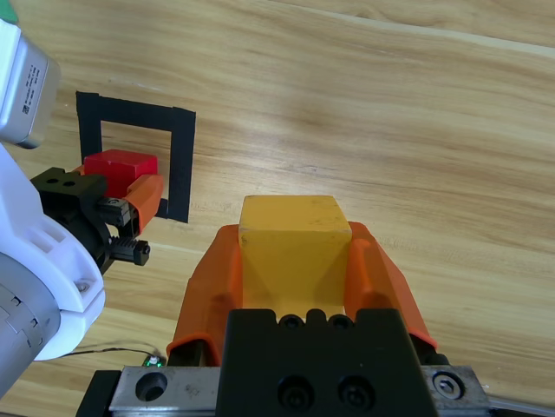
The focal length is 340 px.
From where the camera sits, does the yellow cube seen at 294,248 lie nearer than point 43,221? True or false? -> True.
Quick sanity check: point 3,173 more than 9 inches out from the camera? True or false? -> False.
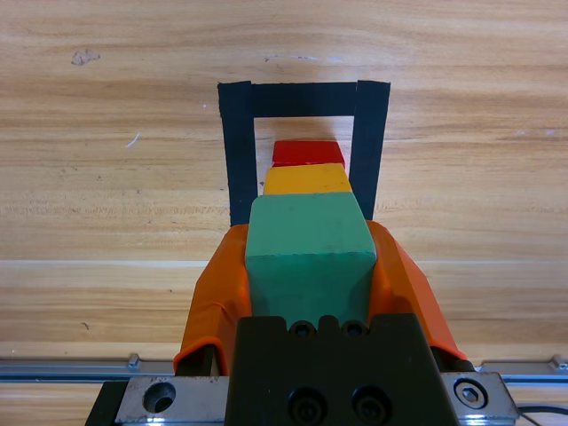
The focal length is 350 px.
From where the camera sits, does point 196,358 lie nearer than the green cube seen at 310,249? True or false? -> True.
Quick sanity check: point 426,143 more than 5 inches out from the camera? True or false? -> True.
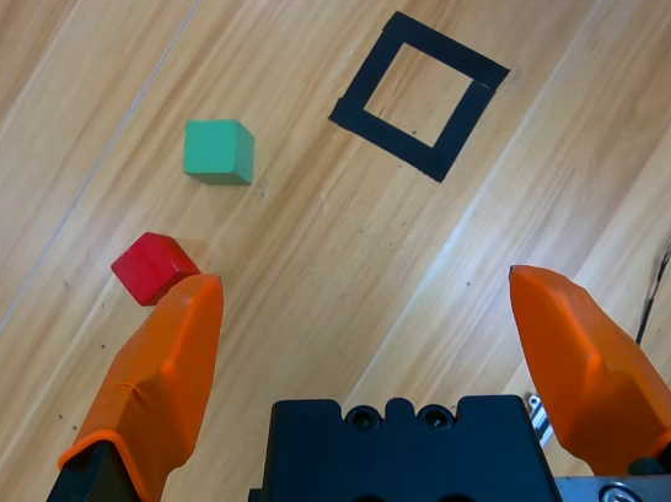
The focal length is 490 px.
Quick sanity check: the red cube seen at 153,265 more than 30 inches out from the camera? True or false? -> False.
